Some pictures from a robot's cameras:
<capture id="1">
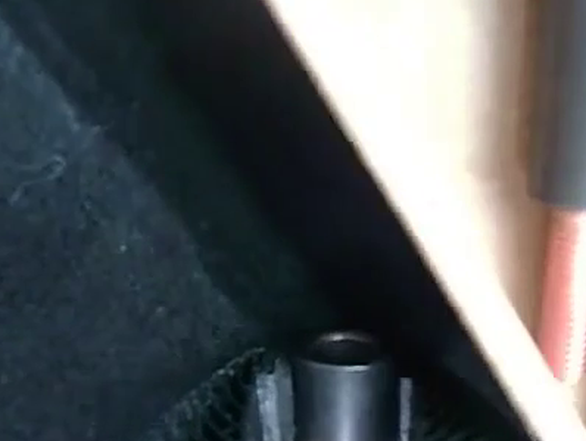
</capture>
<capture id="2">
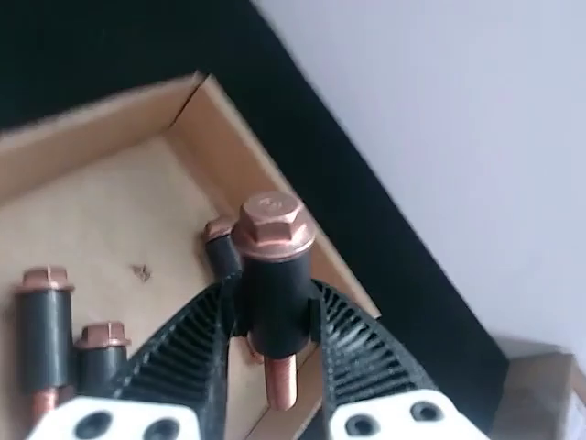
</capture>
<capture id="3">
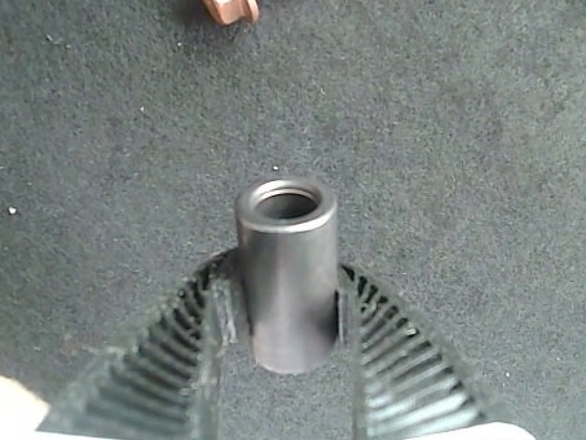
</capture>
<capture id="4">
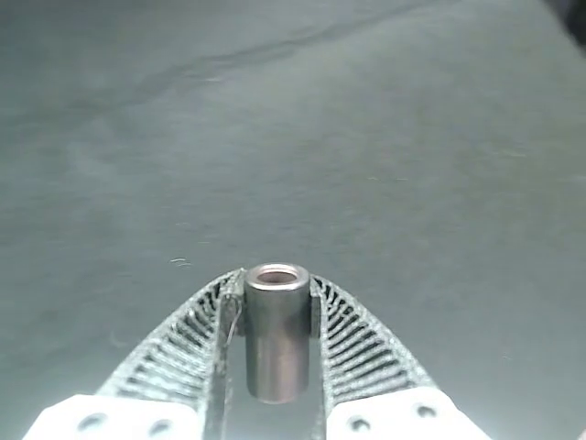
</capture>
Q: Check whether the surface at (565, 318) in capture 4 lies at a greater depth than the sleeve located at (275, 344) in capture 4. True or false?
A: true
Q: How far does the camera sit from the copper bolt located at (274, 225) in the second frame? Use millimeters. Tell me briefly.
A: About 107 millimetres.
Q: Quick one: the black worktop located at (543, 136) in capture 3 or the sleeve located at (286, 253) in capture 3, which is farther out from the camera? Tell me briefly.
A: Probably the black worktop.
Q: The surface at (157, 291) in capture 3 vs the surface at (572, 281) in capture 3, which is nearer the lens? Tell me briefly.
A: It's the surface at (157, 291) in capture 3.
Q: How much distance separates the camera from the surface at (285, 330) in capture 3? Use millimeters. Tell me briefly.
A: 117 millimetres or so.
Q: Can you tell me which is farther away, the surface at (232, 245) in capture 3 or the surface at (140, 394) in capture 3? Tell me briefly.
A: The surface at (232, 245) in capture 3 lies farther out.
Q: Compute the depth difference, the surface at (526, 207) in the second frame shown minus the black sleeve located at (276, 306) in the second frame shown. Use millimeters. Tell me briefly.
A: My estimate is 160 millimetres.
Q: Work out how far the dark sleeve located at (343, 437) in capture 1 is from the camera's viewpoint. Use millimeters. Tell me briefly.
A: 116 millimetres.
